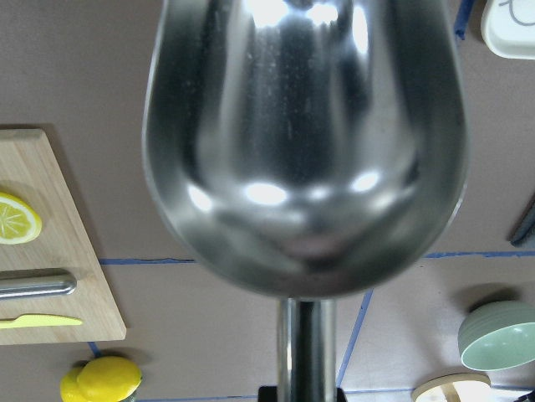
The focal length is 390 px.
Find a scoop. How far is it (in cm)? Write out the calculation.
Pixel: (305, 127)
Endpoints: (155, 201), (458, 201)
Size in pixels = 458 - 155 = 303 px
Real size ~ 8.9 cm
Distance = focal length * real size / size in pixels = 390 * 8.9 / 303 = 11.5 cm
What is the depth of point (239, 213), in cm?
11.1
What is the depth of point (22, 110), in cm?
32.0
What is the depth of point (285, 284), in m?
0.102
